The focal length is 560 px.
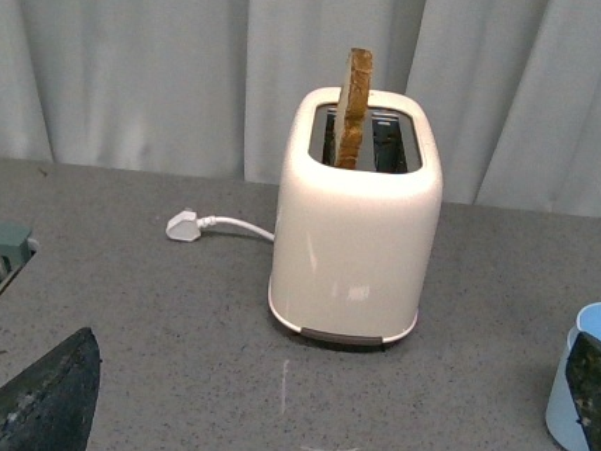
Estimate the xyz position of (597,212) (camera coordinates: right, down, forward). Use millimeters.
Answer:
(384, -16, 739)

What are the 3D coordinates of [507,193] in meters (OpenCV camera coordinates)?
(0.263, -0.040, 0.725)

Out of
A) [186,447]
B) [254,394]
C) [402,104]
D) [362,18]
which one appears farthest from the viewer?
[362,18]

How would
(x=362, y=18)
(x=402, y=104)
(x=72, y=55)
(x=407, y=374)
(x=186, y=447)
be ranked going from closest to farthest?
(x=186, y=447)
(x=407, y=374)
(x=402, y=104)
(x=362, y=18)
(x=72, y=55)

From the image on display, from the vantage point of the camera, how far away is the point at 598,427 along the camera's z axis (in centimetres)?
9.1

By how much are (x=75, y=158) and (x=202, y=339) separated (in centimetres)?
41.5

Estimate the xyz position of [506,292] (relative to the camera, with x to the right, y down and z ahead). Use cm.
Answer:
(21.3, 7.0, 58.7)

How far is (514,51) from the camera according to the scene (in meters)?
0.639

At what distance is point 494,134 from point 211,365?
44.7 cm

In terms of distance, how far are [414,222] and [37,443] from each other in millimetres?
376

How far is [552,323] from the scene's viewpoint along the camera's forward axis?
21.63 inches

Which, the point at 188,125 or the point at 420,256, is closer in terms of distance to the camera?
the point at 420,256

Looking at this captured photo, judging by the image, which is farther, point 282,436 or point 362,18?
point 362,18

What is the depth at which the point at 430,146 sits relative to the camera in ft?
1.582

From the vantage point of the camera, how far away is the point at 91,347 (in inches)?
3.67

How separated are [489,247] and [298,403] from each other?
0.334 metres

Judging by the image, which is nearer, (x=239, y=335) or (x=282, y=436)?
(x=282, y=436)

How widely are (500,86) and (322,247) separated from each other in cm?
35.6

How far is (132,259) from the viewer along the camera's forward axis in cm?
59.3

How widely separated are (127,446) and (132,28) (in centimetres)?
49.4

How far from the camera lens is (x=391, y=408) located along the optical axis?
44.4cm

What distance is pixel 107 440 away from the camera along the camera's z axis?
0.397 m

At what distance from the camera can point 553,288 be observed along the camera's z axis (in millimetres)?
601
